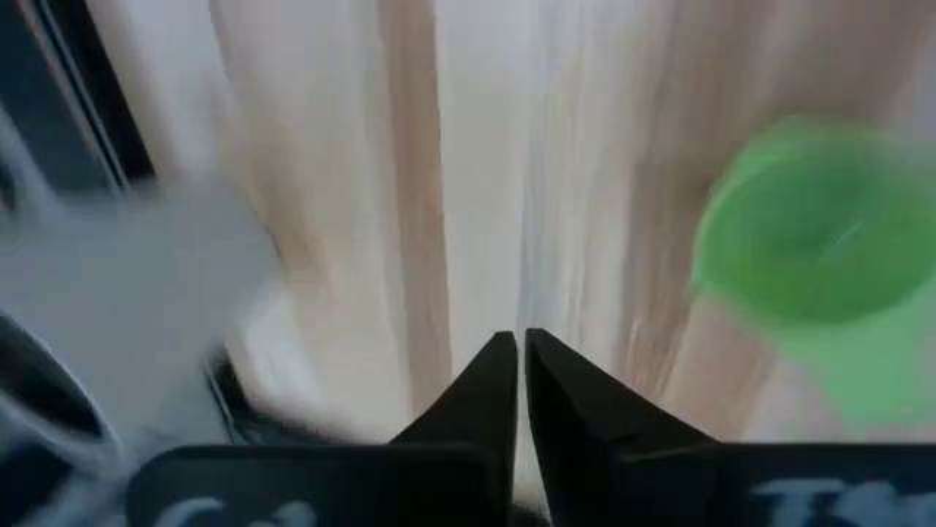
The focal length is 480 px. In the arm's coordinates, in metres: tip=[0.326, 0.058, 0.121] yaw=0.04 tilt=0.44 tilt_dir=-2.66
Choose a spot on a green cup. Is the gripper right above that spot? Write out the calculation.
Green cup: at (816, 236)
Spot straight below the gripper: (607, 178)
Gap right in the image: about 0.085 m
Gap up in the image: about -0.012 m
Image right, in the arm's axes = (cos(yaw), sin(yaw)) = (cos(0.04), sin(0.04)) = (0.999, 0.040)
Image up, in the arm's axes = (-sin(yaw), cos(yaw)) = (-0.040, 0.999)
Move = gap right * image right + gap up * image up = 0.085 * (0.999, 0.040) + (-0.012) * (-0.040, 0.999) = (0.085, -0.009) m
Target = tip + move = (0.326, 0.058) + (0.085, -0.009) = (0.411, 0.049) m
Distance to move = sqrt(0.085^2 + (-0.009)^2) = 0.085 m
Lined up (within 0.02 m)? 0.085 >= 0.02, so no
